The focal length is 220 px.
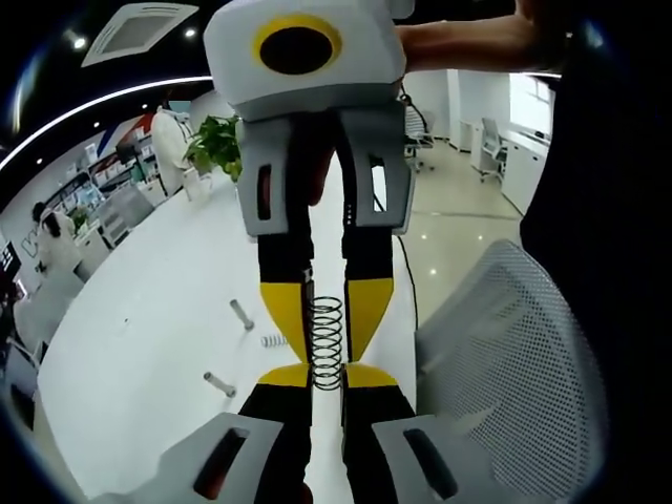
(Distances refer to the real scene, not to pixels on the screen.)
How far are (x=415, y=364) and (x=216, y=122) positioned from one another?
0.913m

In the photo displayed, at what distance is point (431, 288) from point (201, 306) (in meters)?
1.337

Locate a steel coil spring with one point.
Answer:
(328, 340)

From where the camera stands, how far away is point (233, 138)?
62.2cm

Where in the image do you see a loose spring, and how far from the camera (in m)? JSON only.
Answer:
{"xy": [274, 340], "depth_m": 0.290}

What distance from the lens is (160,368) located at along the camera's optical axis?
25.6 cm

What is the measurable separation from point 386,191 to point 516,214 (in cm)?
273.5

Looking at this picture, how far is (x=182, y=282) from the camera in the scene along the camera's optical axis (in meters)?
0.416

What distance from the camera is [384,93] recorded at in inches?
2.91

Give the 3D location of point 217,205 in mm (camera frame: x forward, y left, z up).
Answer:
(733, 418, 209)

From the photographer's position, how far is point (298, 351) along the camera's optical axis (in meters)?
0.105

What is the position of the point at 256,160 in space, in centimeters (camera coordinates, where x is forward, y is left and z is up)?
(9.4, 3.5, 4.8)

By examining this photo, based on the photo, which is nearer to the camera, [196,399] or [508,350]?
[508,350]

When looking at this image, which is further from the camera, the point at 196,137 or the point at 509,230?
the point at 509,230

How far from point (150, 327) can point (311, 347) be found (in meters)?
0.423

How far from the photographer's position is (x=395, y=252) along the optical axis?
39.6cm

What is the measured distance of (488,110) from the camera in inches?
102.11

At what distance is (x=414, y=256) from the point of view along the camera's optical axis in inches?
62.76

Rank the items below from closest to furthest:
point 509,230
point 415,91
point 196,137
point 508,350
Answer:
point 508,350, point 196,137, point 509,230, point 415,91
